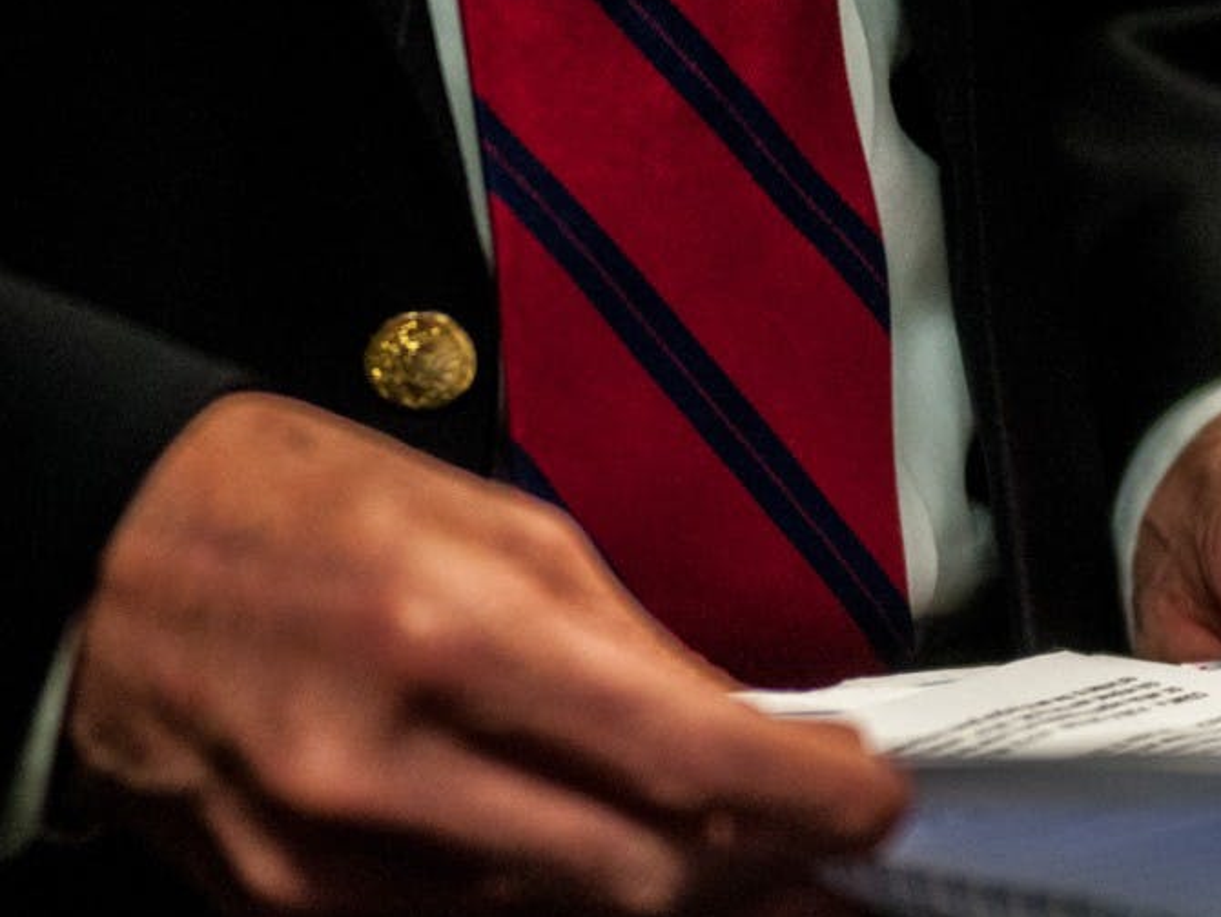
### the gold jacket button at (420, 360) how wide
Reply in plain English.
Edge to edge, the gold jacket button at (420, 360) spans 2.1 centimetres.

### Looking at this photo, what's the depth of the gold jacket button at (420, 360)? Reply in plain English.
From the viewpoint of this photo, the gold jacket button at (420, 360) is 48.6 centimetres away.

